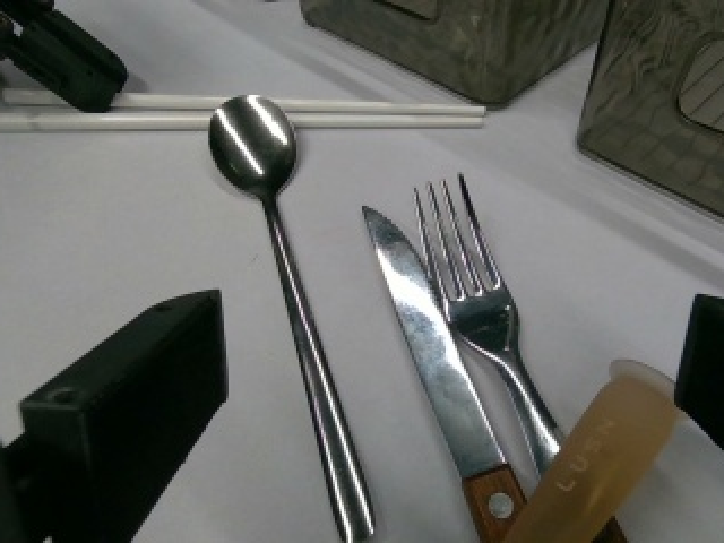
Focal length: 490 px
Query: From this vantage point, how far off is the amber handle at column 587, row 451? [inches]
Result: 4.2
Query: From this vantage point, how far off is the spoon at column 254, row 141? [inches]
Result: 8.3
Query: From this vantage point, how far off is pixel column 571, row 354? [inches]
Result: 5.7
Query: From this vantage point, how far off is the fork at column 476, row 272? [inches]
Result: 6.6
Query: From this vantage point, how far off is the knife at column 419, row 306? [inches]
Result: 6.3
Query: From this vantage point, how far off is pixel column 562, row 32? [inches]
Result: 8.8
